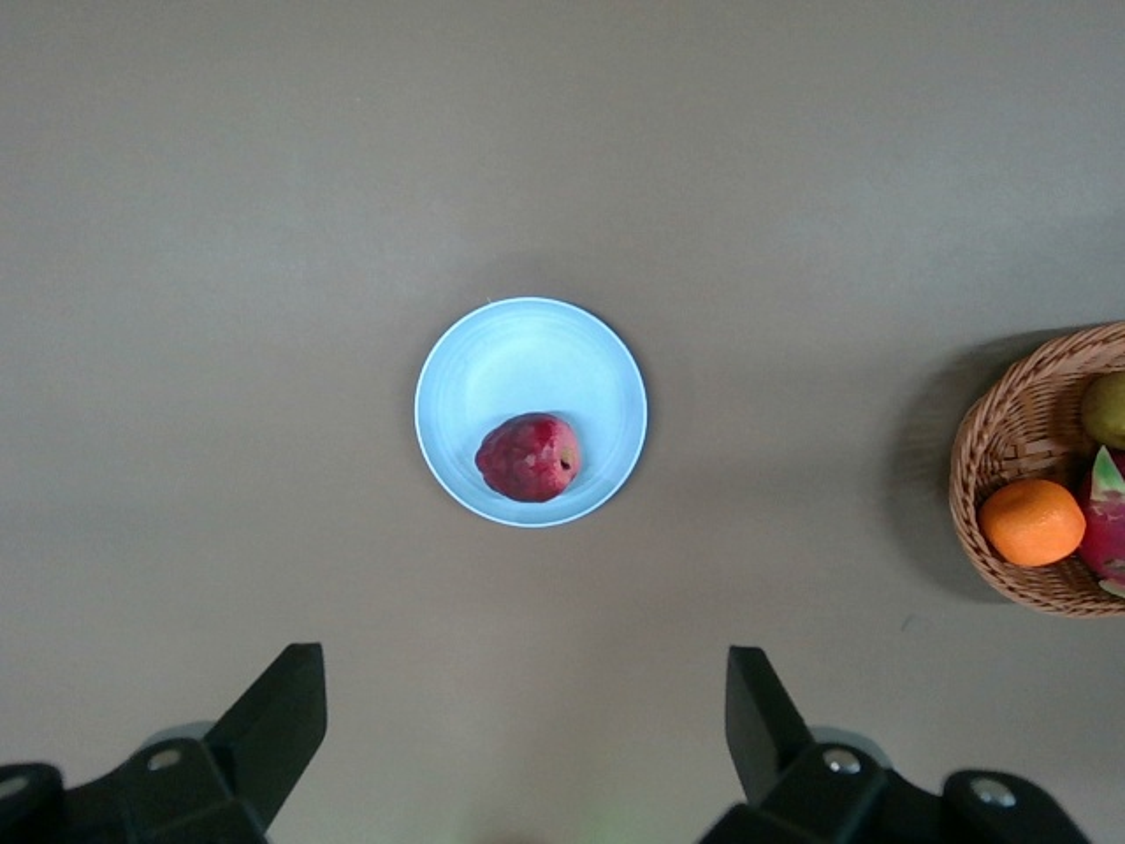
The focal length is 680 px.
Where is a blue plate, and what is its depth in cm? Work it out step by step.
Position in the image: (521, 356)
Endpoints: (415, 412), (645, 412)
Size in the image = 645 - 415 = 230 px
Actual size ≈ 19.7 cm
Depth = focal length * actual size / size in the image = 680 * 19.7 / 230 = 58.2 cm
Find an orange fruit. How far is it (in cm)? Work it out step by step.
Position in the image: (1032, 523)
Endpoints: (1001, 554), (1066, 488)
Size in the image = sqrt((1066 - 1001)^2 + (554 - 488)^2) = 93 px
Actual size ≈ 7.3 cm
Depth = focal length * actual size / size in the image = 680 * 7.3 / 93 = 53.4 cm
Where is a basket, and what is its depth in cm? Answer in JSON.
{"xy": [1022, 431], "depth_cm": 57.9}
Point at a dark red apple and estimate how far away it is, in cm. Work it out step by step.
Position in the image: (529, 458)
Endpoints: (488, 486), (572, 431)
Size in the image = sqrt((572 - 488)^2 + (486 - 431)^2) = 100 px
Actual size ≈ 8.4 cm
Depth = focal length * actual size / size in the image = 680 * 8.4 / 100 = 57.1 cm
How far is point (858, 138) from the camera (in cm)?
55.9
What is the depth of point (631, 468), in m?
0.615
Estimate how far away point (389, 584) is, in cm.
63.8
